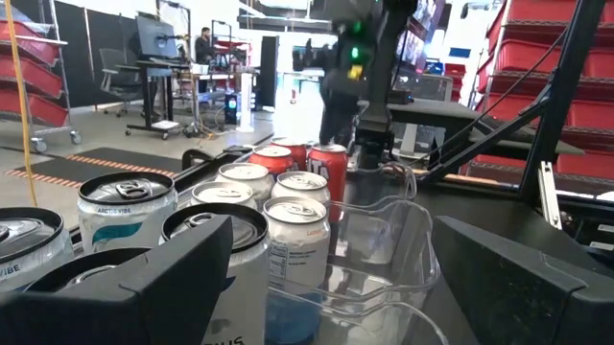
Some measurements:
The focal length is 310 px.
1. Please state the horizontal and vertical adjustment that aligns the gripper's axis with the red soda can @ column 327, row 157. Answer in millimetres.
Go 16 millimetres right and 83 millimetres down.
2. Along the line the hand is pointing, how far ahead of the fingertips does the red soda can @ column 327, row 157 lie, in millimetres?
364 millimetres along the approach axis.
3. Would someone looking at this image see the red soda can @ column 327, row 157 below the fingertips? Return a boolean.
False.
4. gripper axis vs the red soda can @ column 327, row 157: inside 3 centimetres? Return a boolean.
false
